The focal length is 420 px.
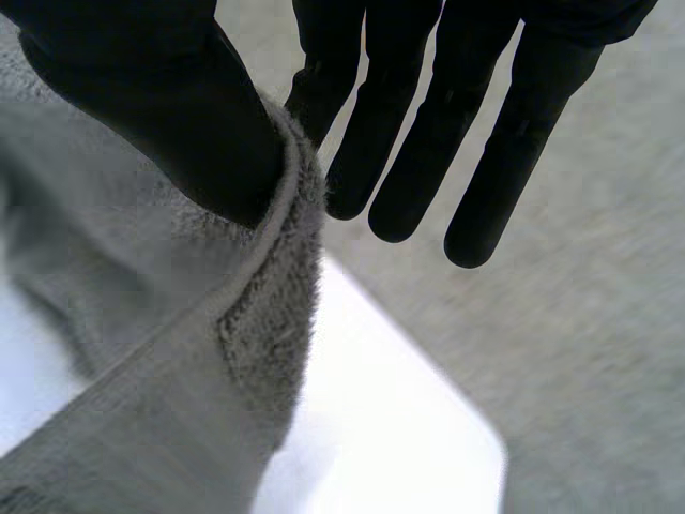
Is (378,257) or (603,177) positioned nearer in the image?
(603,177)

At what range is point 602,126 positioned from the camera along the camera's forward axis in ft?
1.91

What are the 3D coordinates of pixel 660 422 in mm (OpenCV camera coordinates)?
(468, 245, 606)

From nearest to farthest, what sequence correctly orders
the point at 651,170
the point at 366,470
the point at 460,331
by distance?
the point at 366,470
the point at 651,170
the point at 460,331

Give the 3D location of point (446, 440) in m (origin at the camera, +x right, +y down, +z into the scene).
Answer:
(0.154, 0.267, 0.598)

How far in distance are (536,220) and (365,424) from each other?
1.289ft

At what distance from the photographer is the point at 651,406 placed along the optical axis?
1.994 ft

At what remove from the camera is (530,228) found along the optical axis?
0.64m

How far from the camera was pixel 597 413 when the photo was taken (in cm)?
64.1

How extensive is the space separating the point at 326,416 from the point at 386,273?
330 millimetres

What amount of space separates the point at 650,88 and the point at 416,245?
38.7 cm

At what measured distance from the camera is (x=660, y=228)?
57.2 centimetres

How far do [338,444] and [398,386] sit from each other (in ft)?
0.60

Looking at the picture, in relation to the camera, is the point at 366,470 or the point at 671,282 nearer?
the point at 366,470

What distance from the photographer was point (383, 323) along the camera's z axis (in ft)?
2.41

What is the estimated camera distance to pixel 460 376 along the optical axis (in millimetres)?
728

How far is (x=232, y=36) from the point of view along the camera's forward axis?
32.22 inches

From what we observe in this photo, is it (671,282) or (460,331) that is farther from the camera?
(460,331)

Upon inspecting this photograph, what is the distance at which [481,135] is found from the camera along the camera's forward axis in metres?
0.65

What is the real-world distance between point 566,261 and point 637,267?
0.09 meters

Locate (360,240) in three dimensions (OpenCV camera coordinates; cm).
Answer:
(3.9, -2.4, 77.0)

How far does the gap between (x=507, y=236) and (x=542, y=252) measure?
2.17 inches

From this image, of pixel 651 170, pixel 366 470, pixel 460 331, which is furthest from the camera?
pixel 460 331
